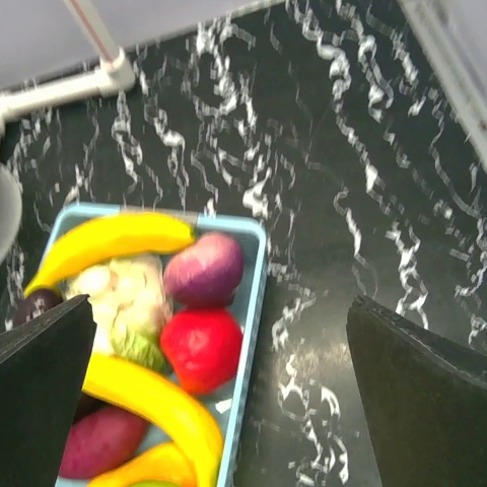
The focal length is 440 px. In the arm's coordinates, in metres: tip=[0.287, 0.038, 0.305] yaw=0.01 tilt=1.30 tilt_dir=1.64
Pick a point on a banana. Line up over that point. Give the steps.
Banana: at (124, 233)
Going straight down, the gripper lands at: (293, 392)
Gap right in the image ≈ -0.128 m
Gap up in the image ≈ 0.127 m
Image right, in the arm's axes = (cos(yaw), sin(yaw)) = (cos(0.01), sin(0.01)) = (1.000, 0.010)
Image up, in the arm's axes = (-sin(yaw), cos(yaw)) = (-0.010, 1.000)
Move = gap right × image right + gap up × image up = -0.128 × (1.000, 0.010) + 0.127 × (-0.010, 1.000) = (-0.129, 0.126) m
Target = tip + move = (0.287, 0.038) + (-0.129, 0.126) = (0.158, 0.164) m
Distance to move = √((-0.129)² + 0.126²) = 0.180 m
Lined up already (within 0.02 m)? 0.180 ≥ 0.02, so no
